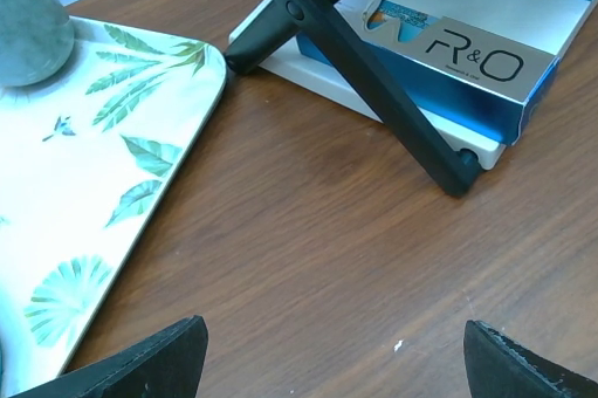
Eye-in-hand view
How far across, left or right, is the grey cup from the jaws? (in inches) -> Best guess: 10.2 inches to the left.
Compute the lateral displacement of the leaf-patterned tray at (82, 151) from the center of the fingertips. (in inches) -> Estimate: 8.7 inches to the left.
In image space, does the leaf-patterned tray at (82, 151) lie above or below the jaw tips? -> In the picture, the leaf-patterned tray at (82, 151) is above the jaw tips.
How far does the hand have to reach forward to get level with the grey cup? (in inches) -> Approx. 11.8 inches.
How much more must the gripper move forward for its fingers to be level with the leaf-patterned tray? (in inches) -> 9.3 inches or so.
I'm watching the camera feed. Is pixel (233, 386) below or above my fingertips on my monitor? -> Pixel (233, 386) appears below the fingertips in the frame.
